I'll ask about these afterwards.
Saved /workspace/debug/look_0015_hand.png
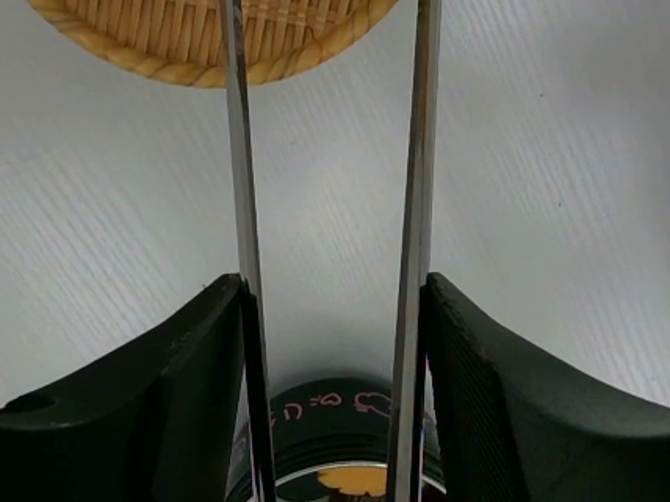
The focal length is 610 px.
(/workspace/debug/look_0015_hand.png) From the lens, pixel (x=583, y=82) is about 26.7 cm away.
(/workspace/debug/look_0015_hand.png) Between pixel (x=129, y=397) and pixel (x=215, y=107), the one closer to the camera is pixel (x=129, y=397).
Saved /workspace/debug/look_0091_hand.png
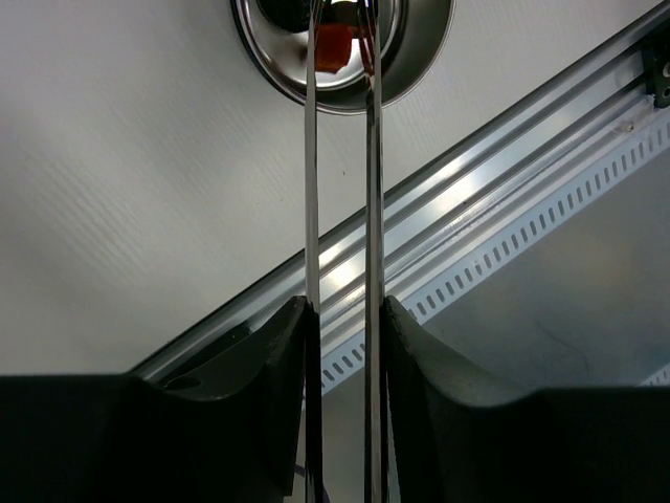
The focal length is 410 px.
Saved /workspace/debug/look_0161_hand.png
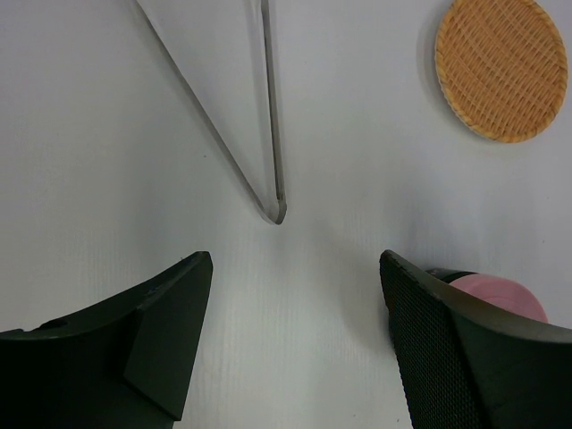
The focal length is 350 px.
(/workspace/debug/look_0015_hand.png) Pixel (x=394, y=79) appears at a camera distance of 26.1 cm.
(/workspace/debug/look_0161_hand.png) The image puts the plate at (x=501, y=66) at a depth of 40.2 cm.
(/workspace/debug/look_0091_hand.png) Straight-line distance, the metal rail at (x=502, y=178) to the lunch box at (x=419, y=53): 15.6 cm.
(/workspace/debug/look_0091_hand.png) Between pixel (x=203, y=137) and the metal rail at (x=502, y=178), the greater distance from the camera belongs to the metal rail at (x=502, y=178).
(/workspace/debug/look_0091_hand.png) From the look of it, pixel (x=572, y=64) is 33.2 cm from the camera.
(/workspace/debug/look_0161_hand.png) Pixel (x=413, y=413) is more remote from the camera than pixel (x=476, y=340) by 3.9 cm.
